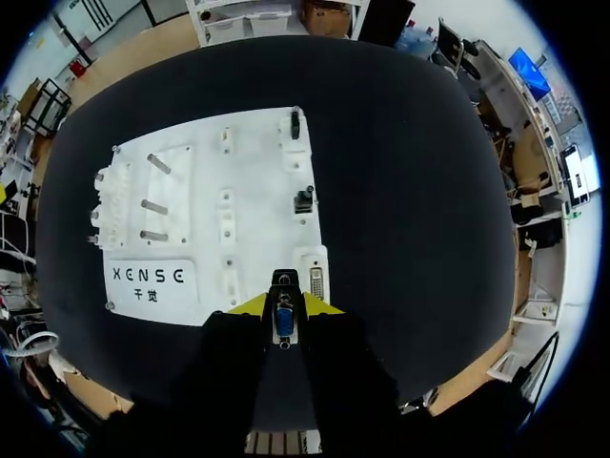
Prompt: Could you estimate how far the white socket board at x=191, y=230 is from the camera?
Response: 0.201 meters or so.

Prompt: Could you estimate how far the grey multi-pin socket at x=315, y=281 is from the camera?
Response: 0.193 meters or so.

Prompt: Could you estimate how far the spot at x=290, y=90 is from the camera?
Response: 0.243 meters or so.

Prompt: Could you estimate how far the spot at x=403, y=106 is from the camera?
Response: 0.252 meters or so.

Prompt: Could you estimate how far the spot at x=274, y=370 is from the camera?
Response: 0.189 meters or so.

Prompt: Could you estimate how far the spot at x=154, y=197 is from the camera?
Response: 0.198 meters or so.

